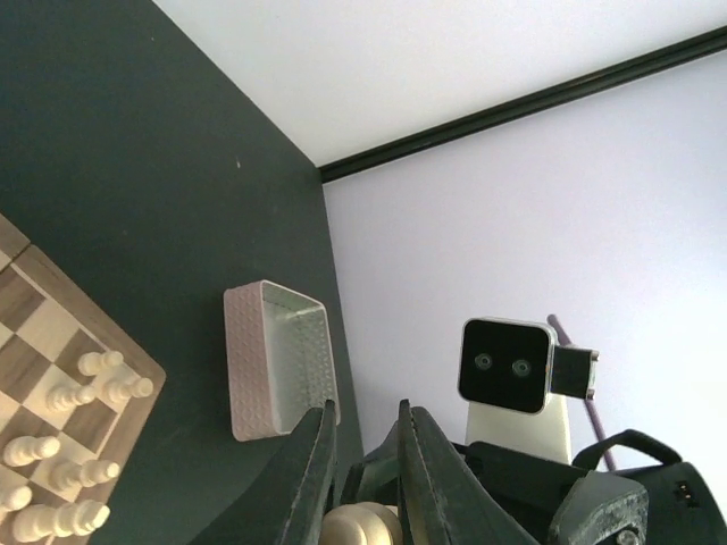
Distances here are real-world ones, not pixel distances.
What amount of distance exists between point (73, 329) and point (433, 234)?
0.689 meters

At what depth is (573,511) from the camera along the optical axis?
132mm

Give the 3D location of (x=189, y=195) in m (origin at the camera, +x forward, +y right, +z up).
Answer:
(0.499, -0.198, 0.089)

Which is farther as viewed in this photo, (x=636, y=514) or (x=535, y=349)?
(x=535, y=349)

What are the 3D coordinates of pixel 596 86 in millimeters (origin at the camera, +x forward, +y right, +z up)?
(840, 441, 359)

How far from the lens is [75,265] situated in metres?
0.341

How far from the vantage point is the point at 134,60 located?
468mm

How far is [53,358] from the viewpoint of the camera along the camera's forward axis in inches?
11.10

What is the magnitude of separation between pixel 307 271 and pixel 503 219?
38.7cm

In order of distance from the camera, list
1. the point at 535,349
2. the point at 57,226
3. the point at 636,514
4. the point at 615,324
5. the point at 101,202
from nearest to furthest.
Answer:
the point at 636,514 → the point at 535,349 → the point at 57,226 → the point at 101,202 → the point at 615,324

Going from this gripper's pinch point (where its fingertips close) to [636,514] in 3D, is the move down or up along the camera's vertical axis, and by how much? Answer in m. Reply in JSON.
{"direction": "down", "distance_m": 0.053}

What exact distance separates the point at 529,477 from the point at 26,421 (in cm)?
27.7

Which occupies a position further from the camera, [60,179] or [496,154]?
[496,154]

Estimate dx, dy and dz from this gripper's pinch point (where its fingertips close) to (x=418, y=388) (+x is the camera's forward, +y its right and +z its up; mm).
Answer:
(729, 98, -177)

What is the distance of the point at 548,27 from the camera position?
2.337ft

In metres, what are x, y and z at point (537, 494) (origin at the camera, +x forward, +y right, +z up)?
(0.183, 0.072, -0.091)

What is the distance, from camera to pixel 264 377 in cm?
46.7

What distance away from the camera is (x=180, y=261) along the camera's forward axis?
45.6 centimetres

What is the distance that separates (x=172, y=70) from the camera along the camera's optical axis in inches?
20.81

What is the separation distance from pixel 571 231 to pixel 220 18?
2.171ft

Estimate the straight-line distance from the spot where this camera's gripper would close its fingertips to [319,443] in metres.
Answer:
0.024

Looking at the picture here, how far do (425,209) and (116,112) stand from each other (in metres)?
0.606

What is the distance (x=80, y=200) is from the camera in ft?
1.182

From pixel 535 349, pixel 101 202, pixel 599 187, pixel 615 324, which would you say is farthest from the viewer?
pixel 599 187

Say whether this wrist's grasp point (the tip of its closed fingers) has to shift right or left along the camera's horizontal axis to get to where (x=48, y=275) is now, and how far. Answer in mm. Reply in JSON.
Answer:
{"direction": "left", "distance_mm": 211}

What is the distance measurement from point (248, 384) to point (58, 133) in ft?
0.940

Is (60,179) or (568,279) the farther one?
(568,279)
